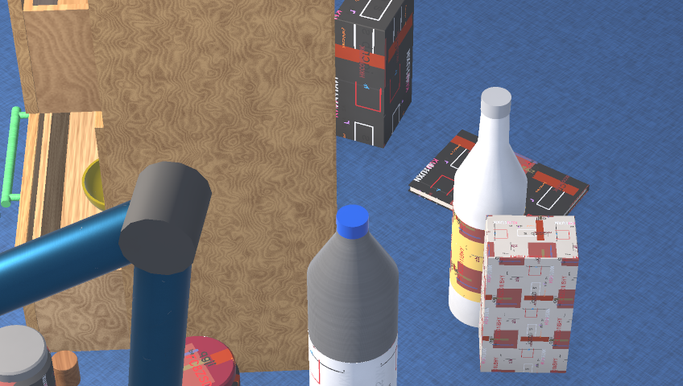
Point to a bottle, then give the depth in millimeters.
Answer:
(353, 307), 1759 millimeters

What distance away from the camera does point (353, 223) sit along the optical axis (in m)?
1.73

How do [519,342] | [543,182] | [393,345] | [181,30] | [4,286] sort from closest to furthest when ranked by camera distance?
[4,286] → [181,30] → [393,345] → [519,342] → [543,182]

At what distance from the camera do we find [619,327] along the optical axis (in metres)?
2.05

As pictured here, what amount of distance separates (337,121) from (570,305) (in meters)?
0.46

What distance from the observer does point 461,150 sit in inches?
88.57

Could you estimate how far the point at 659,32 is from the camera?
7.963 ft

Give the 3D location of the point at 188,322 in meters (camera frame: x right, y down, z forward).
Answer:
(-0.160, 0.135, 1.952)

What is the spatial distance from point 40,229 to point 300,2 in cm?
46.1

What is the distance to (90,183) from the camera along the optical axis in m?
2.17

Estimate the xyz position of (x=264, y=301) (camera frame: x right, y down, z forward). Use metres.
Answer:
(-0.079, 0.113, 1.936)

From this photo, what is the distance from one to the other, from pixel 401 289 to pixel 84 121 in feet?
1.52

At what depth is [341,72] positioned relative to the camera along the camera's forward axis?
2212 millimetres

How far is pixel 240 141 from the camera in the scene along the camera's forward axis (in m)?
1.78

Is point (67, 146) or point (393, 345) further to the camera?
point (67, 146)

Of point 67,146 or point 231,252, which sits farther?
point 67,146

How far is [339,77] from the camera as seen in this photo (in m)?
2.22
